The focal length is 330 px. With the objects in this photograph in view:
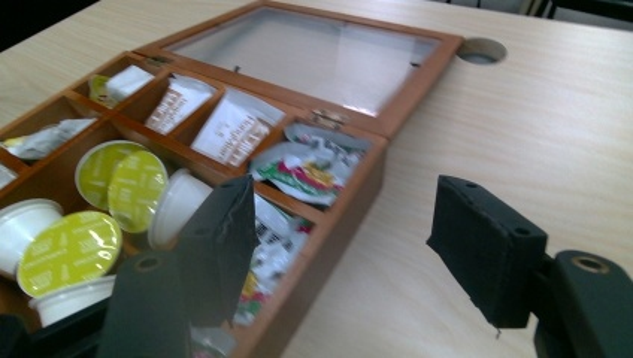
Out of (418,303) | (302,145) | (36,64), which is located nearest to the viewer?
(418,303)

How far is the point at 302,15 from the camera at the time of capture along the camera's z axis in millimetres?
386

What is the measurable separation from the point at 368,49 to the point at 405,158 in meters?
0.137

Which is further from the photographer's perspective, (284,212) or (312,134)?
(312,134)

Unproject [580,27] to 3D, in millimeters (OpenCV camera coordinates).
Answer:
(274, -157, 335)

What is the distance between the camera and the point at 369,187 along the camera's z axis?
201mm

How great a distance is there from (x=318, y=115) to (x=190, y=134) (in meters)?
0.091

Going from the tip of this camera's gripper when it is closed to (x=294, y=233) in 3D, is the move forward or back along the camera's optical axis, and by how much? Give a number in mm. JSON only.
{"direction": "forward", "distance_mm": 54}

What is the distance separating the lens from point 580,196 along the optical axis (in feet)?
0.711

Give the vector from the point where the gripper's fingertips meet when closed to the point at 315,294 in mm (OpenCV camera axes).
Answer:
(-9, 61, 76)

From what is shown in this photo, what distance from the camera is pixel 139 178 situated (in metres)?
0.209

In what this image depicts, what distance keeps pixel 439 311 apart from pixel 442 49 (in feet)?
0.741

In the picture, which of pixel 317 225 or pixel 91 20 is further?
pixel 91 20

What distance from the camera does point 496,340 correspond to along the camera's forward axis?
0.560 ft

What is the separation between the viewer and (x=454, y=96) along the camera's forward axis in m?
0.288

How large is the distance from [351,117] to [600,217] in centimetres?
17.2

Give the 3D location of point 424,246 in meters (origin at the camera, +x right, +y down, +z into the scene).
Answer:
(0.069, 0.044, 0.206)

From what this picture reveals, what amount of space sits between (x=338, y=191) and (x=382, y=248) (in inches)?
2.18

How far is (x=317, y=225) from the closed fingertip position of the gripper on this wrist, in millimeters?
55

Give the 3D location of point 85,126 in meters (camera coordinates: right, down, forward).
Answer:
(-0.177, -0.040, 0.248)

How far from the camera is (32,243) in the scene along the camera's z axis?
0.186 meters

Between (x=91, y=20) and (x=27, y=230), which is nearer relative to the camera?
(x=27, y=230)

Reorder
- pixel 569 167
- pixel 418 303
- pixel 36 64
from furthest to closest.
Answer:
pixel 36 64
pixel 569 167
pixel 418 303

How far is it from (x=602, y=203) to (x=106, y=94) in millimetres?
392

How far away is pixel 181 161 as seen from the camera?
0.211 metres

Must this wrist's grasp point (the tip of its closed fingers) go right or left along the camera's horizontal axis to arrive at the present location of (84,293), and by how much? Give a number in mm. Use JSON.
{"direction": "left", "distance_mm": 122}

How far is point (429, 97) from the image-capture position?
0.953 feet
